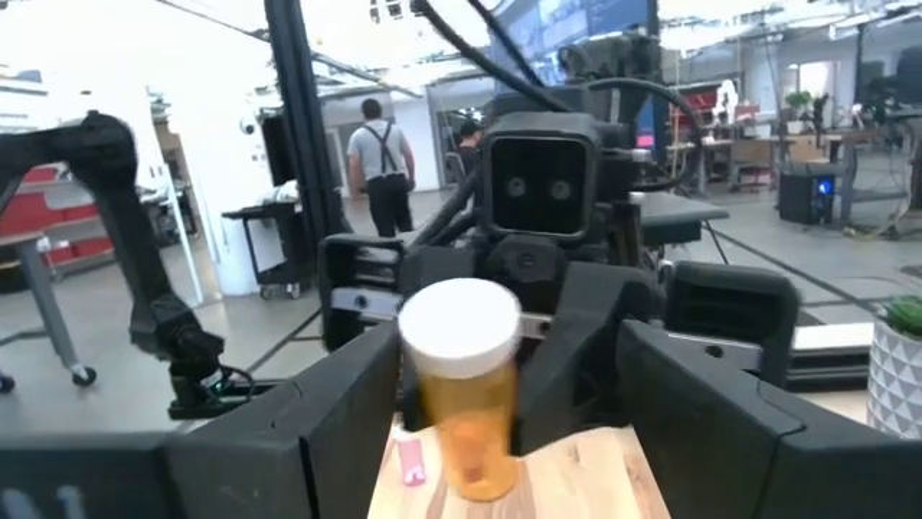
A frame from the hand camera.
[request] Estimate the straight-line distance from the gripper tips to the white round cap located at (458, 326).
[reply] 1.6 centimeters
